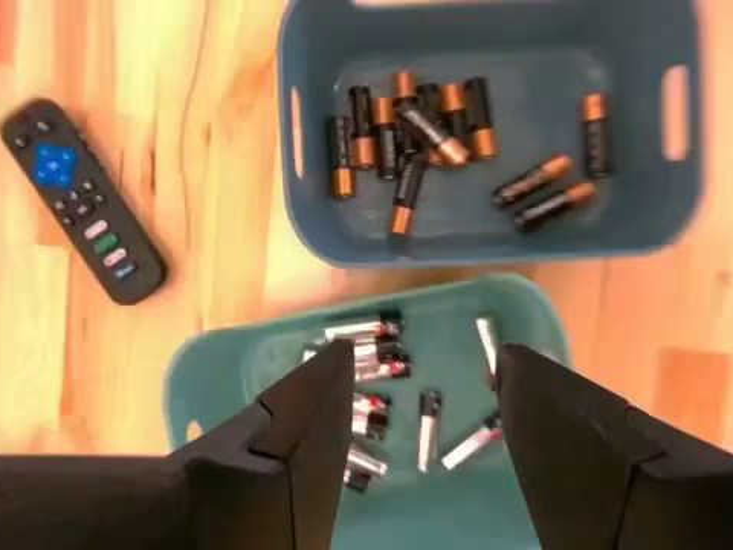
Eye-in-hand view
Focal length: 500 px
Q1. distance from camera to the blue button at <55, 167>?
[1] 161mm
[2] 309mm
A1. [2]

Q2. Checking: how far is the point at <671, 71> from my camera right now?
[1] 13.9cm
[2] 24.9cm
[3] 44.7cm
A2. [2]

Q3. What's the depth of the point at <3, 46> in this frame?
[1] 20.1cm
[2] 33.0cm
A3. [2]

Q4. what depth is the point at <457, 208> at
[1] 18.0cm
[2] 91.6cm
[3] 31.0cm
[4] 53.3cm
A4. [3]

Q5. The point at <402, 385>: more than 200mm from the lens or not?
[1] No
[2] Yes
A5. [2]

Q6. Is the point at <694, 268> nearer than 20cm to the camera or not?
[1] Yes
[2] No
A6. [2]

